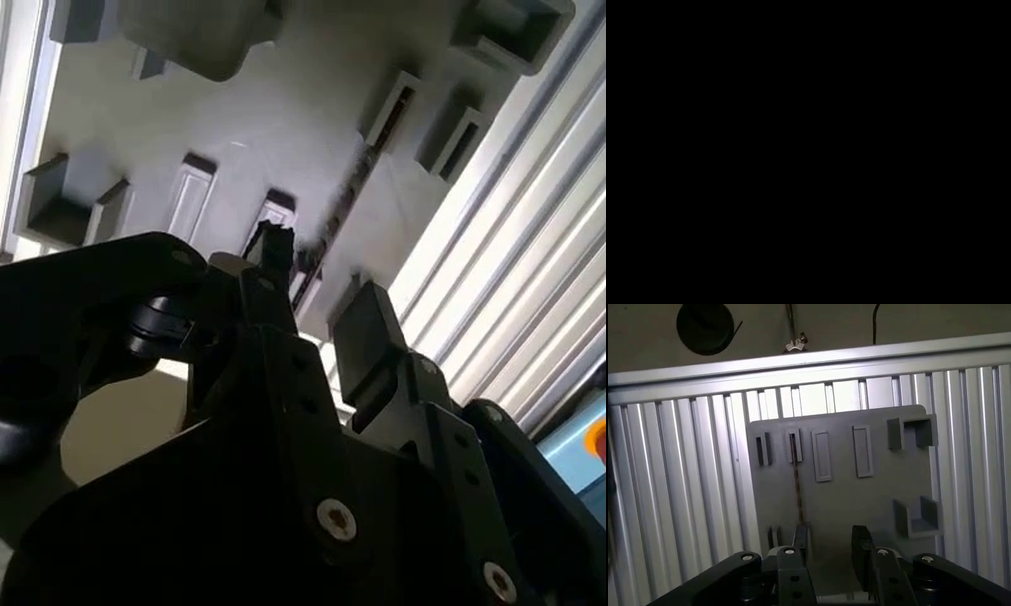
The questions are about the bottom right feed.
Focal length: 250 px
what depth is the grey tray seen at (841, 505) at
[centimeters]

29 centimeters.

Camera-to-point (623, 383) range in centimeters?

28 centimeters.

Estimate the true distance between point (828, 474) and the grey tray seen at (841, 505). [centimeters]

4 centimeters.

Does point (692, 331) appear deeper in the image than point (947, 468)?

Yes.

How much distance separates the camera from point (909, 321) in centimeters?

104 centimeters.

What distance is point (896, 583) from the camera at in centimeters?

9 centimeters.

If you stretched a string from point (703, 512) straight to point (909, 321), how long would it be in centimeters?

112 centimeters.

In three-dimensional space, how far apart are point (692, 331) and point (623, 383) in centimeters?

92 centimeters.

